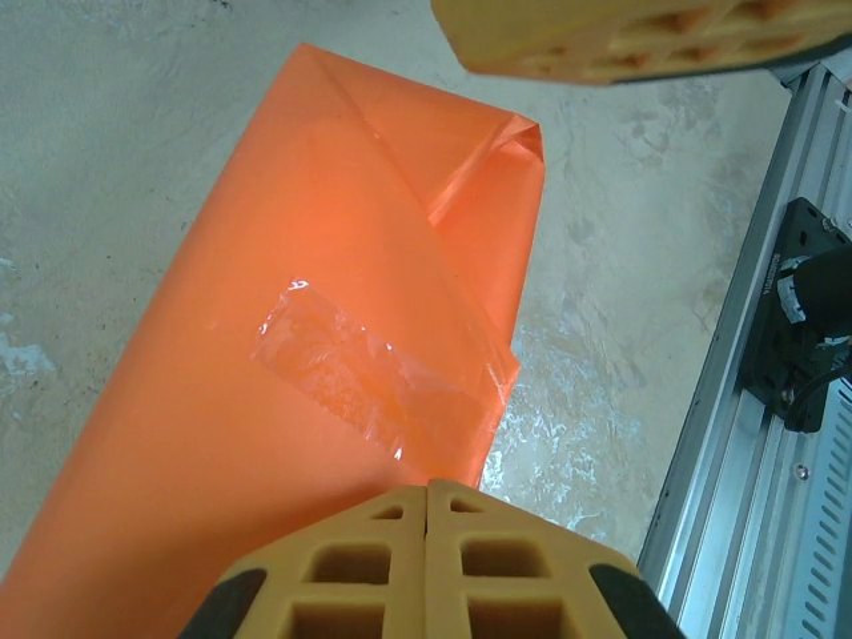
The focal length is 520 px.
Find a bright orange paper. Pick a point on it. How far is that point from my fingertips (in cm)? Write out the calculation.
Where the fingertips would meet: pixel (425, 505), depth: about 9.4 cm
Bright orange paper: pixel (317, 362), depth: about 9.1 cm
Forward = object depth - fingertip depth = 9.1 - 9.4 = -0.3 cm
Right of the fingertips: about -1.9 cm
Down from the fingertips: about -2.6 cm
Total distance = sqrt(forward^2 + right^2 + down^2) = sqrt((-0.3)^2 + (-1.9)^2 + (-2.6)^2) = 3.2 cm
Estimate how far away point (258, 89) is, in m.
0.284
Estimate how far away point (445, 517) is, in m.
0.077
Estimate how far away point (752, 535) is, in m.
0.320
